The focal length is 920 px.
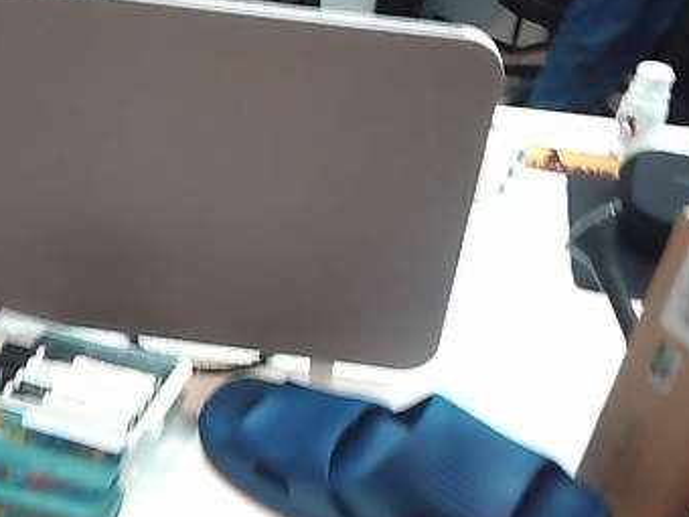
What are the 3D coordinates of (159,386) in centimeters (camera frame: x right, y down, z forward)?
(-14.5, 10.0, 71.1)

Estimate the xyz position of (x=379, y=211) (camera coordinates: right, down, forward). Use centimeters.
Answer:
(2.8, -3.8, 74.9)

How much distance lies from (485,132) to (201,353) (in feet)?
1.125

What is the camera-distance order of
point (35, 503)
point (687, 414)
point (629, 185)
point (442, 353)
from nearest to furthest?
point (687, 414)
point (35, 503)
point (442, 353)
point (629, 185)

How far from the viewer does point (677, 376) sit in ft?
1.990

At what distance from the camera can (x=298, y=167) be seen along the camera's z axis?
730 mm

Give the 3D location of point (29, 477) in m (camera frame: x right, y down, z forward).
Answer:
(-0.233, 0.162, 0.666)

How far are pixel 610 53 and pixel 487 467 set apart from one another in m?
2.291

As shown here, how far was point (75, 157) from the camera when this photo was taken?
73.5 centimetres

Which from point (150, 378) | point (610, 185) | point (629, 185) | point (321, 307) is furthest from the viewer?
point (610, 185)

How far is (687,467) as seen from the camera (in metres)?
0.637

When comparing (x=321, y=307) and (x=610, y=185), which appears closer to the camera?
(x=321, y=307)

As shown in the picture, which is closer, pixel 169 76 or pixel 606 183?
pixel 169 76

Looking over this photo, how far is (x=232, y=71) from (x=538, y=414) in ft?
1.372

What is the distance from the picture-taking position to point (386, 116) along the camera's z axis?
70.2 cm

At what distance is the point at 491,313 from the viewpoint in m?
0.985

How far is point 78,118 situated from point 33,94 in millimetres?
38

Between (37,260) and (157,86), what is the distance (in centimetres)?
20.8

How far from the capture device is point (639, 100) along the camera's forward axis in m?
1.295

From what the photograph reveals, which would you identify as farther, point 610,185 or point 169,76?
point 610,185

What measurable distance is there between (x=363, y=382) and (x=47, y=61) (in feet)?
1.311

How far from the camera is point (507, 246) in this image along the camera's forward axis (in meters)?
1.110

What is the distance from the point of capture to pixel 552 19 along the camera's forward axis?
310.0cm
